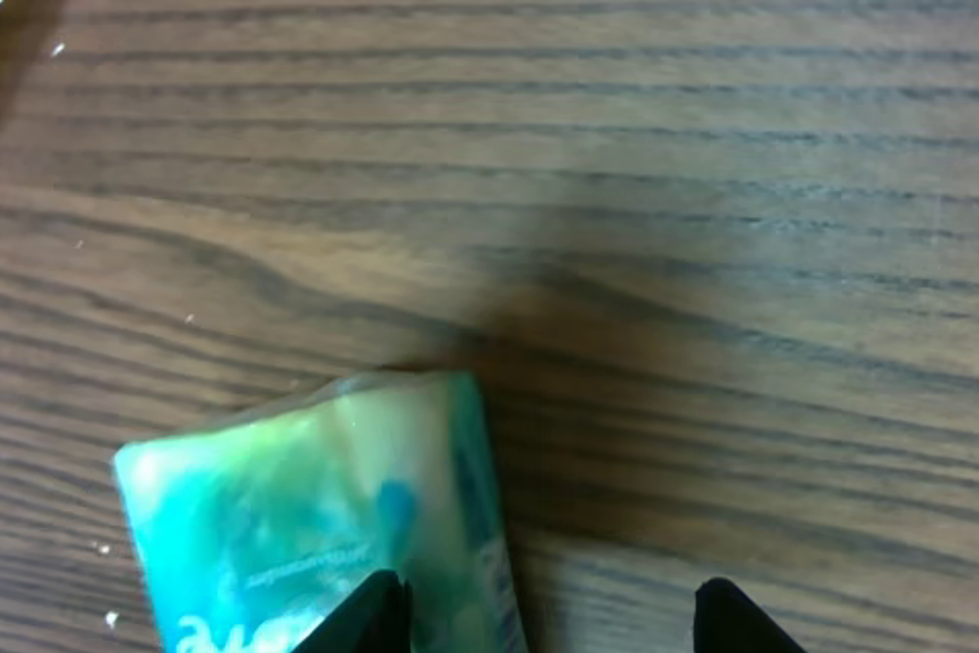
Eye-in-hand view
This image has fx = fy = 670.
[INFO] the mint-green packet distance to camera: 4 in
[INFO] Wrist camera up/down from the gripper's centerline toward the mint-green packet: up
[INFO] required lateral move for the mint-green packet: left
